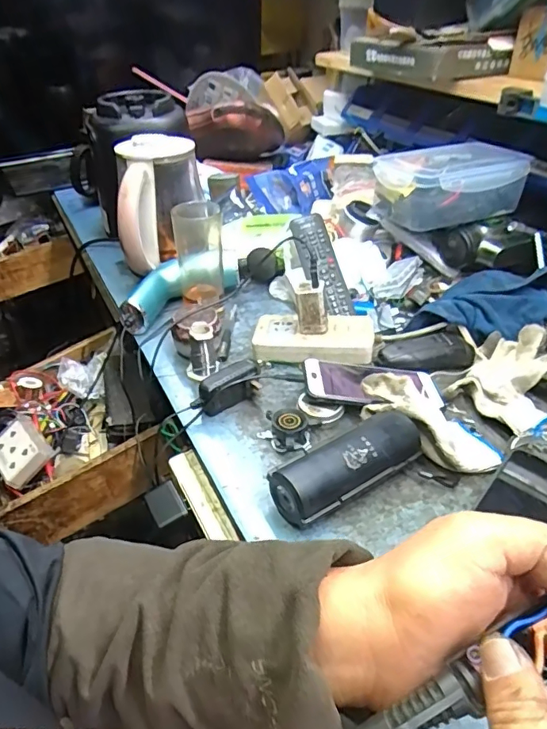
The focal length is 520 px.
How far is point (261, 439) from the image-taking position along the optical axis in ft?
1.82

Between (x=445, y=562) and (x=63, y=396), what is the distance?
0.72 m

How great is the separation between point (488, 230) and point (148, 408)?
55.3 centimetres

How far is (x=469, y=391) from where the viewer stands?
601 mm

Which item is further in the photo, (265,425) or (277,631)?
(265,425)

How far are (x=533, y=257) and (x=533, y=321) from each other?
17.2 cm

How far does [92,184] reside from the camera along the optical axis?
3.896 ft

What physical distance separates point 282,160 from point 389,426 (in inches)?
37.80

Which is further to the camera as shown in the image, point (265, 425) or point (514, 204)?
point (514, 204)

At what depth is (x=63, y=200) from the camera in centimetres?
128.6

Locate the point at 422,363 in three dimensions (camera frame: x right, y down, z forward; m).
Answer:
(0.184, 0.000, 0.650)

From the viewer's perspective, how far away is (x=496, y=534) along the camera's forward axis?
0.767 feet

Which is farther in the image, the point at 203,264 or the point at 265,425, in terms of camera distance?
the point at 203,264

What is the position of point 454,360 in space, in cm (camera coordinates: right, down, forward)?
(22.4, -0.4, 65.5)

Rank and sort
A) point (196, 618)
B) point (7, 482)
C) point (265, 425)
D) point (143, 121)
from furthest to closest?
point (143, 121), point (7, 482), point (265, 425), point (196, 618)

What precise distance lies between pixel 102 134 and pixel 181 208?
400 millimetres

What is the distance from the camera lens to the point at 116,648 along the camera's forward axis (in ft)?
0.89

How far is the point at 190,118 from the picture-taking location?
116.4 centimetres

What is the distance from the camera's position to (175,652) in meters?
0.25

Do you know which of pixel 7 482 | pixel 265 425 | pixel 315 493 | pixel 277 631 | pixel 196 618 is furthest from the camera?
pixel 7 482

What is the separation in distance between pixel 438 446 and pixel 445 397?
0.375 ft

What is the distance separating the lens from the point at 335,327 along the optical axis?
2.201 feet

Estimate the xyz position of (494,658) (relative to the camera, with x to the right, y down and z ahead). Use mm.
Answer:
(91, 121, 209)
